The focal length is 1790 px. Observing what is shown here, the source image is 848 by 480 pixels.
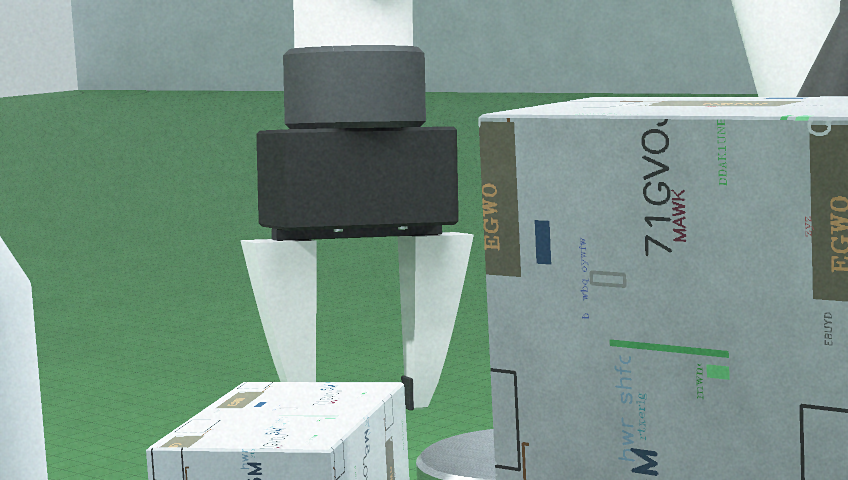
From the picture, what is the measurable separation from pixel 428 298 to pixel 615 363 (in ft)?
1.515

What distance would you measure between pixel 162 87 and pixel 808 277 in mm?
5235

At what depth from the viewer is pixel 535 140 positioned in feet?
1.522

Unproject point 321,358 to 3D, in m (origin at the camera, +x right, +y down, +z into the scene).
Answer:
(-0.084, 0.097, 1.464)

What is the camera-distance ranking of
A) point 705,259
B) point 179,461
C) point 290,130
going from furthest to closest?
point 290,130
point 179,461
point 705,259

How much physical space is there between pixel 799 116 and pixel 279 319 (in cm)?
50.6

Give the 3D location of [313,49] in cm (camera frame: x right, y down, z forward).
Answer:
(-5.4, -9.4, 88.2)

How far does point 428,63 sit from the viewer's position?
15.669 ft

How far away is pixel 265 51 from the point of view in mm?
5209

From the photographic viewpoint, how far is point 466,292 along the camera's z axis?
1.734m

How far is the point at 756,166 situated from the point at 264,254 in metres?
0.487

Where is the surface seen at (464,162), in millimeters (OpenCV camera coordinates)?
(67, -127, 2939)

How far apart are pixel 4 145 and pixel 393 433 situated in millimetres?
3291

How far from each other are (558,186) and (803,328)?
2.96 inches

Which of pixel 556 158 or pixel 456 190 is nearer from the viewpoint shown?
pixel 556 158

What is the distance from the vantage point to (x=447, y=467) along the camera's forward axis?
27.13 inches

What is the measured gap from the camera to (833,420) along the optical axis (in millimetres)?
423

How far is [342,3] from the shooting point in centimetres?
88.0

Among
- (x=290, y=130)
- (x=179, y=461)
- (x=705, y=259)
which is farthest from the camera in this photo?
(x=290, y=130)

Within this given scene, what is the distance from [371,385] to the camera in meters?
0.626

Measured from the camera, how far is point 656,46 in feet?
13.992

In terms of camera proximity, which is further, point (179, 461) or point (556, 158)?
point (179, 461)

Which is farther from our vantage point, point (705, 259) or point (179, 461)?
point (179, 461)
